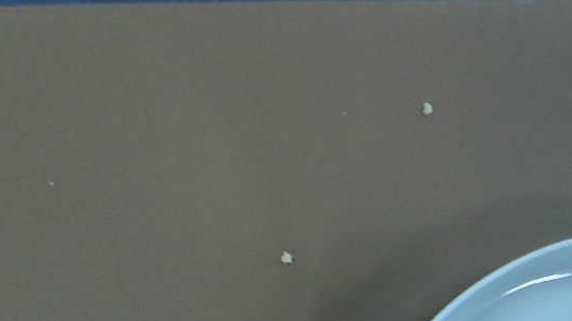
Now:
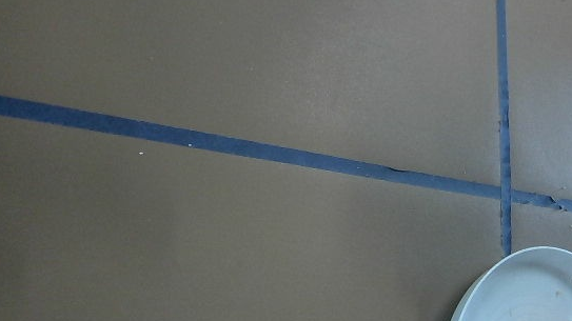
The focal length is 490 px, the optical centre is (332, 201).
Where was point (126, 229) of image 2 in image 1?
out of view
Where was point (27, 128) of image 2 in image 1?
out of view
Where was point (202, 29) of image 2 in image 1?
out of view
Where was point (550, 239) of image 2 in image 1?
out of view
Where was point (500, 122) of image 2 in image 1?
out of view
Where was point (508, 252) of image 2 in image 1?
out of view
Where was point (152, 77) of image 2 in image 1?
out of view
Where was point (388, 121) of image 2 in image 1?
out of view
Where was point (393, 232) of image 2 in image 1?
out of view
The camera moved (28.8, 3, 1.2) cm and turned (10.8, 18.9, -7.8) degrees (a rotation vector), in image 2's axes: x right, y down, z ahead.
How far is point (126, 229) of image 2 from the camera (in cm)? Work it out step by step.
Match in image 1: out of view, so can't triangulate
Depth by eye ≈ 25.6 cm
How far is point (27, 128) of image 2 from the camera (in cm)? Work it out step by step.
Match in image 1: out of view, so can't triangulate
Depth by eye ≈ 24.3 cm
